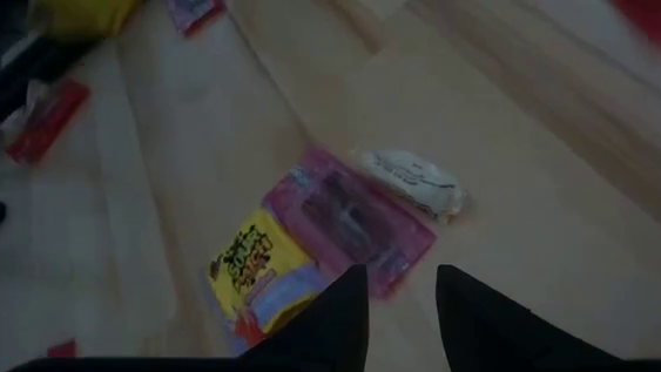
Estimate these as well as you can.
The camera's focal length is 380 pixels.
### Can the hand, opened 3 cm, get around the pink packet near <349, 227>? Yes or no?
no

